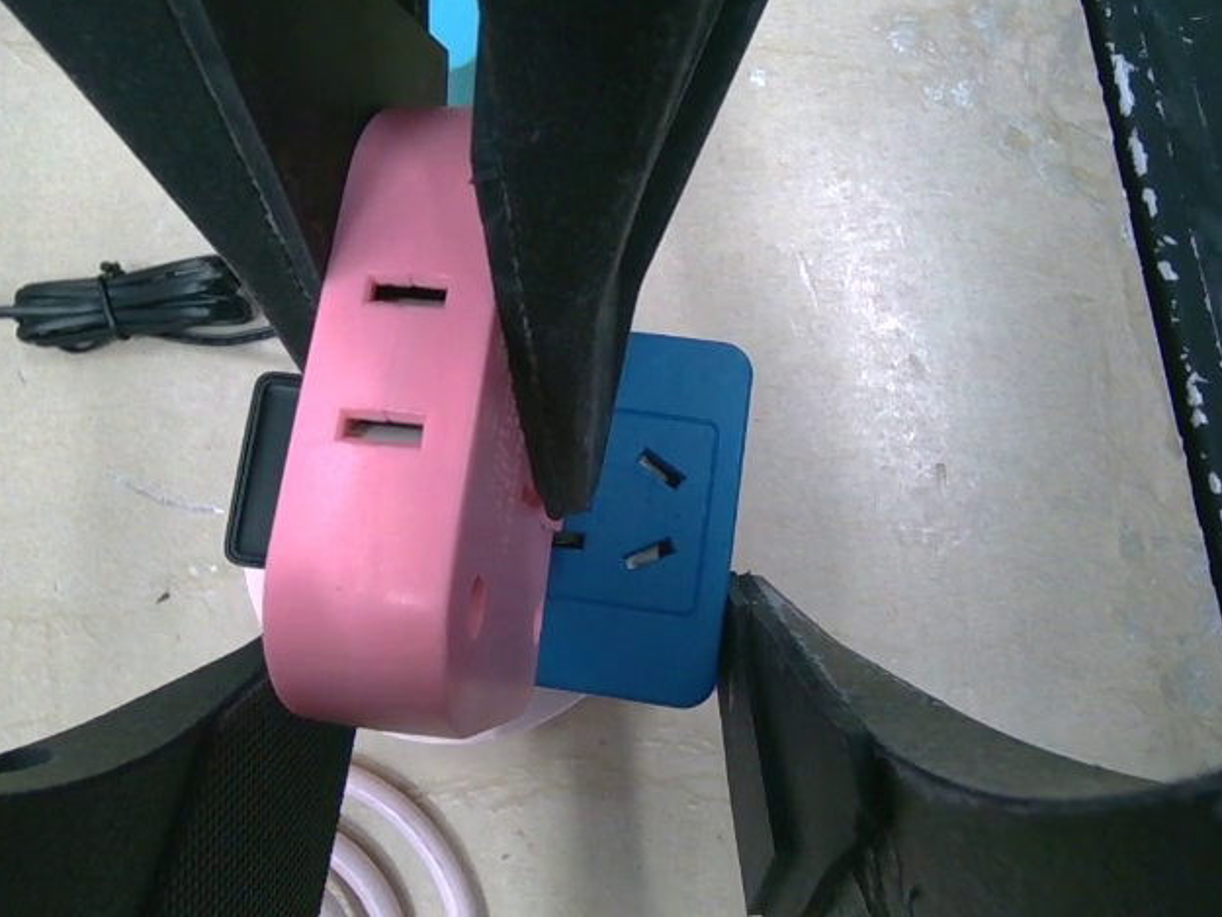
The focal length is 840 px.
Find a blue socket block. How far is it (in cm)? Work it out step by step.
Position in the image: (640, 556)
Endpoints: (623, 698), (669, 337)
Span in the image = √((669 − 623)² + (698 − 337)²) = 364 px
Actual span ≈ 5.7 cm
Depth = focal length × actual span ÷ span in the image = 840 × 5.7 ÷ 364 = 13.2 cm
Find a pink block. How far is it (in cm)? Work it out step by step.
Position in the image: (411, 536)
Endpoints: (386, 727), (467, 111)
Span in the image = √((467 − 386)² + (727 − 111)²) = 621 px
Actual span ≈ 5.7 cm
Depth = focal length × actual span ÷ span in the image = 840 × 5.7 ÷ 621 = 7.7 cm
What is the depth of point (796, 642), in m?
0.108
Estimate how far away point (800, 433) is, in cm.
22.3
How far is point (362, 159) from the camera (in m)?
0.077
